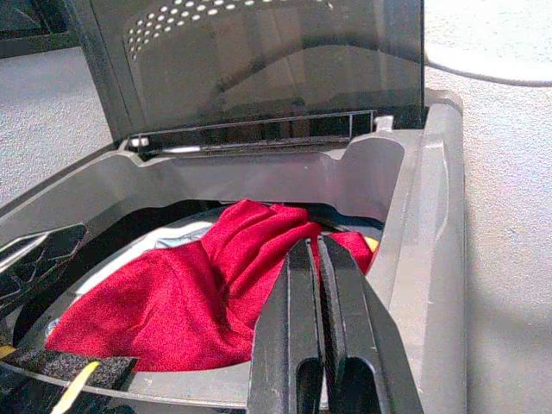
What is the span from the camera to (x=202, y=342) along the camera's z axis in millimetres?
210

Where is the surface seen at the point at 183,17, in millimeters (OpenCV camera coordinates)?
(-109, -214, 405)

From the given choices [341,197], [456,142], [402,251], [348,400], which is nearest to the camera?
[348,400]

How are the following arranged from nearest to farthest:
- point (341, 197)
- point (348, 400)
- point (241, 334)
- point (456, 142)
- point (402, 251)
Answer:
point (348, 400)
point (402, 251)
point (241, 334)
point (456, 142)
point (341, 197)

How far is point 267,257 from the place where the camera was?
0.322 meters

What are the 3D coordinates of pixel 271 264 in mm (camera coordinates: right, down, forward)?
(-5, 57, 321)

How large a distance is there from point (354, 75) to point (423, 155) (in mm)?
123

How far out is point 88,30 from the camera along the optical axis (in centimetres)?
46.3

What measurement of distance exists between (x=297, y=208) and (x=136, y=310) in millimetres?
216

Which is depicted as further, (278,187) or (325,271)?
(278,187)

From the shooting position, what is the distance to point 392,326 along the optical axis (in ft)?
0.238

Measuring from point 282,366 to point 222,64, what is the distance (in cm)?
40.8

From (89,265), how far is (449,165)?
45.0 centimetres

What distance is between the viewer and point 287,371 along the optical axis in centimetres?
6.3

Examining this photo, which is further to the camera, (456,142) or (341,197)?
(341,197)

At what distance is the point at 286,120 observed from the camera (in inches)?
15.21

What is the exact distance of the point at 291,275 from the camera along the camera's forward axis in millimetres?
85

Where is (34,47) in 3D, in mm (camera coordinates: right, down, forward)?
(-400, -253, 573)

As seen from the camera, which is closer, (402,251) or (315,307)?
(315,307)

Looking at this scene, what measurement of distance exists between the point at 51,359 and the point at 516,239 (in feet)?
1.878

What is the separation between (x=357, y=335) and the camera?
6.8 centimetres

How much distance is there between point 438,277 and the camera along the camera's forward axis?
15.5 cm

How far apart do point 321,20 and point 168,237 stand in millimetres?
357
